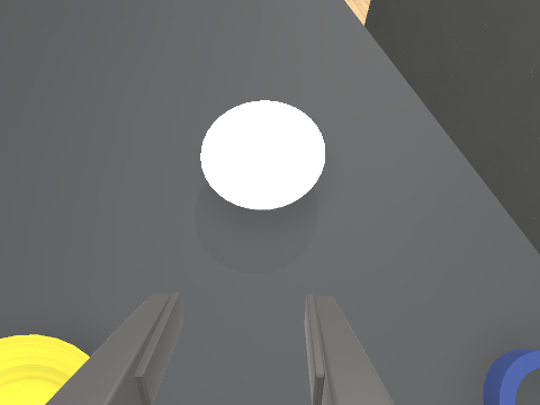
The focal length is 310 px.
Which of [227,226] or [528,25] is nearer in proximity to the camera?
[227,226]

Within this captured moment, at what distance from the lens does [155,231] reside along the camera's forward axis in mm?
351

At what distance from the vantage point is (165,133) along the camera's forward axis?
0.398m

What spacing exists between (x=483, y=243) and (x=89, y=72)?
54.6 cm

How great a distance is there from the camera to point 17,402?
0.294m

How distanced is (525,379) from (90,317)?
1.404ft

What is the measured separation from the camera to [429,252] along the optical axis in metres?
0.325

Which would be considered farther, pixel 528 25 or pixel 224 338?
pixel 528 25

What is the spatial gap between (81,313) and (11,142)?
24.3 centimetres

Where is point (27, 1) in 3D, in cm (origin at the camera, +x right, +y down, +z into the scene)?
(-37.5, -31.1, 50.0)

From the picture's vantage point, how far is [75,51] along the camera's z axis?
457 millimetres

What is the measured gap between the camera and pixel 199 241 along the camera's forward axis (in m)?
0.344

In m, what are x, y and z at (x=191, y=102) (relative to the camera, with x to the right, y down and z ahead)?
(-0.103, -0.132, 0.414)

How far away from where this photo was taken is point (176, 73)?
433mm

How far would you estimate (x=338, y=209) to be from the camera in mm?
348

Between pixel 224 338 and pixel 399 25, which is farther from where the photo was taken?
pixel 399 25

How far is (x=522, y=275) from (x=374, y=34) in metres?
0.804
